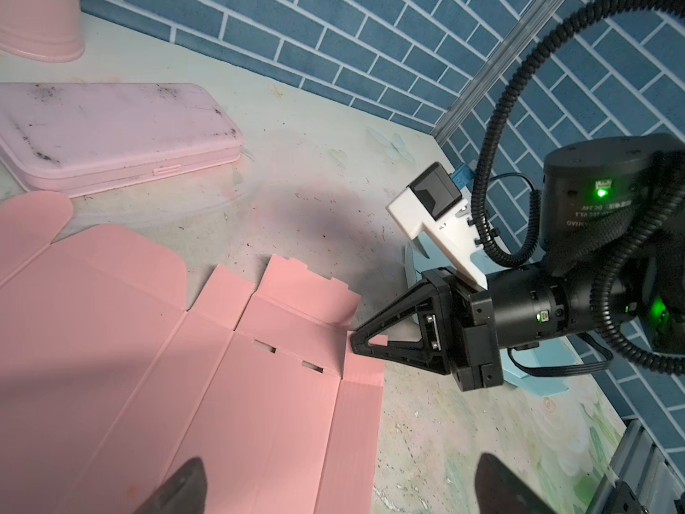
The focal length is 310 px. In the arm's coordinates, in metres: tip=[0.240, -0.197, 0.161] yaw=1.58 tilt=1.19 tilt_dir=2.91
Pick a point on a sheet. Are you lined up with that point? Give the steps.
Sheet: at (100, 347)
Spot straight below the gripper: (211, 512)
Offset right in the picture ≈ -0.094 m
Offset up in the picture ≈ 0.086 m
Picture right, in the arm's axes = (cos(yaw), sin(yaw)) = (cos(1.58), sin(1.58)) = (-0.009, 1.000)
Picture up, in the arm's axes = (-sin(yaw), cos(yaw)) = (-1.000, -0.009)
Move = offset right × picture right + offset up × picture up = -0.094 × (-0.009, 1.000) + 0.086 × (-1.000, -0.009) = (-0.085, -0.095) m
Goal = tip + move = (0.240, -0.197) + (-0.085, -0.095) = (0.155, -0.292) m
Length of the move = √((-0.085)² + (-0.095)²) = 0.127 m
Lined up (within 0.02 m)? 0.127 ≥ 0.02, so no
